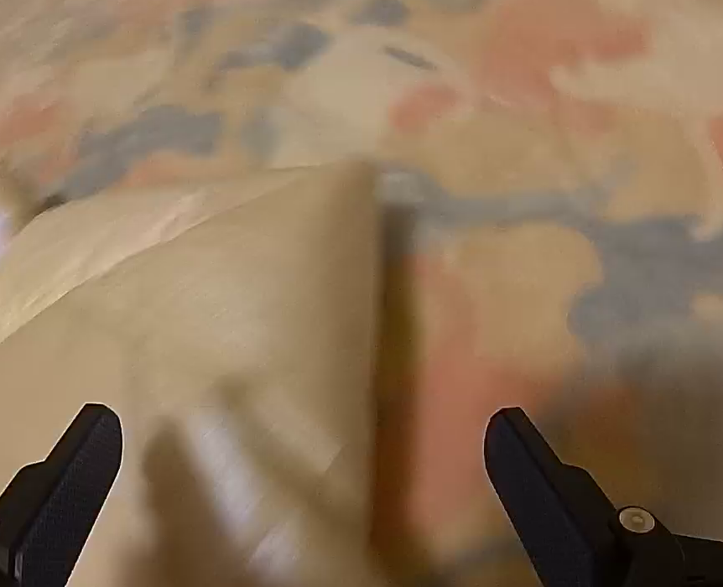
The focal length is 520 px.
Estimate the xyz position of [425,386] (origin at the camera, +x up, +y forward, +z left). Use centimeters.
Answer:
(-3.3, 18.0, -2.3)

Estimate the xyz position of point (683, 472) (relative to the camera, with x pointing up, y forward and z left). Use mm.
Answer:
(-60, 141, -109)

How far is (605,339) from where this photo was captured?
16.4cm

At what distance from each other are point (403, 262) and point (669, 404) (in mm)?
115

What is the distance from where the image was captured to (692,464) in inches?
5.52

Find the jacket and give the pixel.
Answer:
(281, 291)

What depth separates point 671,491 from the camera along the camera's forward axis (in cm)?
14.0

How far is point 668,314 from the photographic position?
159 mm

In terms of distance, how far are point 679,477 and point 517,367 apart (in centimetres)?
7.2

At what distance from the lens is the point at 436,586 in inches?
5.97

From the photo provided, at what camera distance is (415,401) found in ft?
0.587

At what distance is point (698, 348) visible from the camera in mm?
152

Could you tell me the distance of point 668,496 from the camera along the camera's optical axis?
13.9 cm
